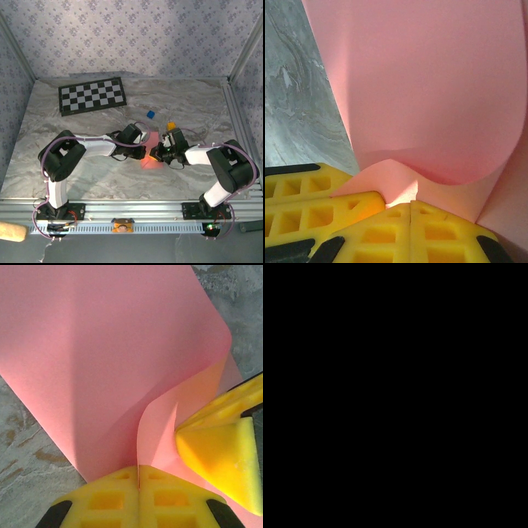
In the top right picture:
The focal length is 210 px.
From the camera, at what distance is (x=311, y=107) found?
165 mm

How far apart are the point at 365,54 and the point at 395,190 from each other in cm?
6.2

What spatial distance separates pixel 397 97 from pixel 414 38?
22 millimetres

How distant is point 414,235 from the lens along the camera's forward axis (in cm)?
6.4

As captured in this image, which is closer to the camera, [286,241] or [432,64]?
[432,64]

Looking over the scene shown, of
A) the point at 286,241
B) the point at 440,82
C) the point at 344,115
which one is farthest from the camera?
the point at 344,115

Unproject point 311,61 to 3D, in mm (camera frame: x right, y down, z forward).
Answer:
(-53, -44, 137)

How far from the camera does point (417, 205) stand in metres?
0.086

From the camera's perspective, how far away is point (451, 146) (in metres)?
0.068

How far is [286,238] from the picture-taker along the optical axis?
85 millimetres

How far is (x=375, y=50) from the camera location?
0.272ft

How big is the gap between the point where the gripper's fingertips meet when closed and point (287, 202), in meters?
0.055

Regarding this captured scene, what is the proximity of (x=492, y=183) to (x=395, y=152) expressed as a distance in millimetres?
44

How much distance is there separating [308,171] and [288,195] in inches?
0.59

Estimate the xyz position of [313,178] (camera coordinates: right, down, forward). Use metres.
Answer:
(-0.043, 0.024, 0.112)

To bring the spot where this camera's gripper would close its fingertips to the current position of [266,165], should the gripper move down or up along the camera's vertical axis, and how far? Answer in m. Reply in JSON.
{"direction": "down", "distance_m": 0.059}

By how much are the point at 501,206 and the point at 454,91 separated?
36 mm

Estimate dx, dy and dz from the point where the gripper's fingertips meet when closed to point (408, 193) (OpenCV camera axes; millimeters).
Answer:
(-1, -8, 0)

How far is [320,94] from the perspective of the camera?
5.62 inches

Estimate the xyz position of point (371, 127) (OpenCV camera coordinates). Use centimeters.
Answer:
(-1.2, -0.2, 10.2)

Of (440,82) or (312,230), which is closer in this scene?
(440,82)

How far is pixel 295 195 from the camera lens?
0.102 m

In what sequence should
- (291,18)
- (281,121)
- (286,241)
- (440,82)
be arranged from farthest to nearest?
(281,121) → (291,18) → (286,241) → (440,82)

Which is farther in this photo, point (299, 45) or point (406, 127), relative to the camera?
point (299, 45)

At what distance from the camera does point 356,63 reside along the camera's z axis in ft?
0.314

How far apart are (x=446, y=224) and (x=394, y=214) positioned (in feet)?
0.065

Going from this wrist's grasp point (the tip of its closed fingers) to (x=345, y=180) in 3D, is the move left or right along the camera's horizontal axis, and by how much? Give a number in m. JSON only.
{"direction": "left", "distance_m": 0.032}
